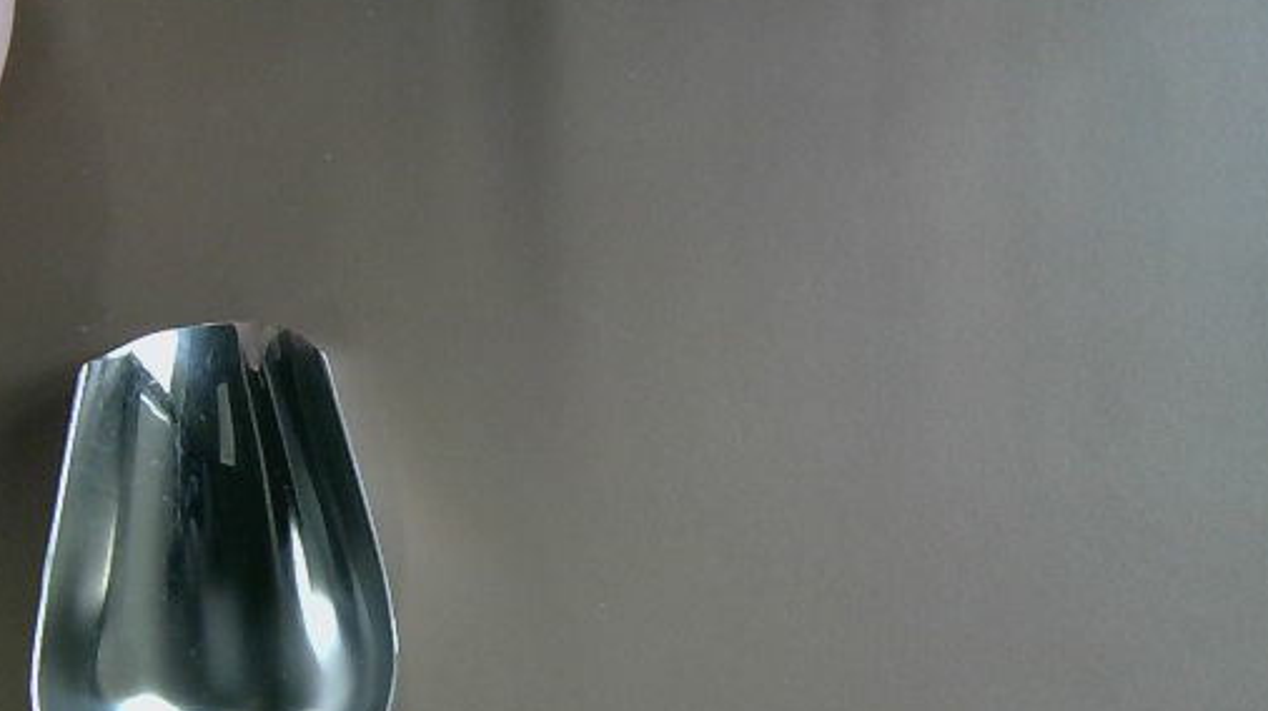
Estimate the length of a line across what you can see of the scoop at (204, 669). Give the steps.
Real size ≈ 9.6 cm
Edge pixels: (37, 648), (392, 693)
Size in pixels = √((392 - 37)² + (693 - 648)²) = 358 px
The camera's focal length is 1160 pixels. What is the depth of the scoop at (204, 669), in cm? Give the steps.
Distance = focal length · real size / size in pixels = 1160 · 9.6 / 358 = 31.1 cm
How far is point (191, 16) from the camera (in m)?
0.347
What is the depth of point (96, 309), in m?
0.346
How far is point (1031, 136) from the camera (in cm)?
36.4
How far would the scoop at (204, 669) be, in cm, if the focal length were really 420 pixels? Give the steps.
Distance = focal length · real size / size in pixels = 420 · 9.6 / 358 = 11.3 cm
